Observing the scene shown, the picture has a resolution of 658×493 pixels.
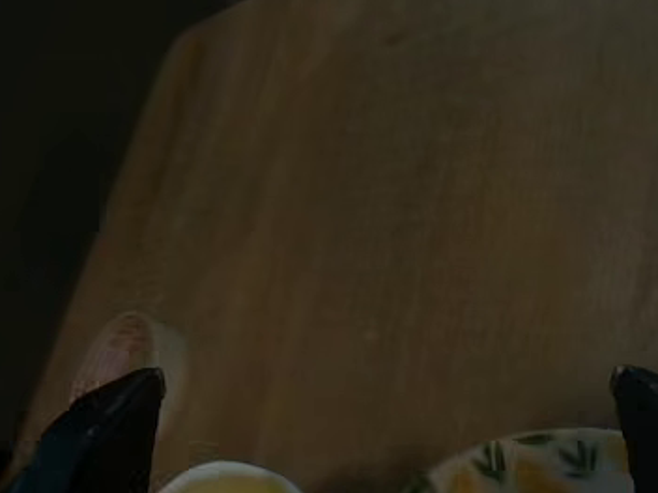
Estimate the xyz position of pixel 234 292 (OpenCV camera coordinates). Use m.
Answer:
(-0.054, 0.026, 0.431)

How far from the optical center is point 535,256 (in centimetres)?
28.6

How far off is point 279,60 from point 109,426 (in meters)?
0.450

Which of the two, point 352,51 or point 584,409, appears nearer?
point 584,409

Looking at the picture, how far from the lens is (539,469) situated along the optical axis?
0.234 meters

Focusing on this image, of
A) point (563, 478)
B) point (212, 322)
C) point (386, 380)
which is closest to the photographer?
point (563, 478)

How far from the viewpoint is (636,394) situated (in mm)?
102

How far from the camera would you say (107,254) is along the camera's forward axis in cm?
60.1

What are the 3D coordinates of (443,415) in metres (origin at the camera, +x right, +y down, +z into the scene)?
(0.043, 0.064, 0.281)

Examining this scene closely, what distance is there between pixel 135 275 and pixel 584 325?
1.203ft

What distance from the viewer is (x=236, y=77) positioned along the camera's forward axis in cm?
55.4

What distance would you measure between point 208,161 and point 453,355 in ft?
0.962

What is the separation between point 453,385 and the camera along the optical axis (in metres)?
0.285

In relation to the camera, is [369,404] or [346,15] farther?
[346,15]

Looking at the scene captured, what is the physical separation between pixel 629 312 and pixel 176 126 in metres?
0.431

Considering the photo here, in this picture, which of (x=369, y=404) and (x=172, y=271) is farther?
(x=172, y=271)

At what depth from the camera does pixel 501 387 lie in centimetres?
26.9

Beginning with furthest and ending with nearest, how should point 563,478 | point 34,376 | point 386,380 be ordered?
point 34,376
point 386,380
point 563,478

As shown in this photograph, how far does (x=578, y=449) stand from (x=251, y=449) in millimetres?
175

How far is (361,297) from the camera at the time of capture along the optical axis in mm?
347

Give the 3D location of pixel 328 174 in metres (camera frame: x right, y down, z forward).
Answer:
(-0.001, -0.038, 0.415)

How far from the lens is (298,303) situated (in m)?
0.381

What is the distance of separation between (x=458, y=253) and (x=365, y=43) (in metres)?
0.178
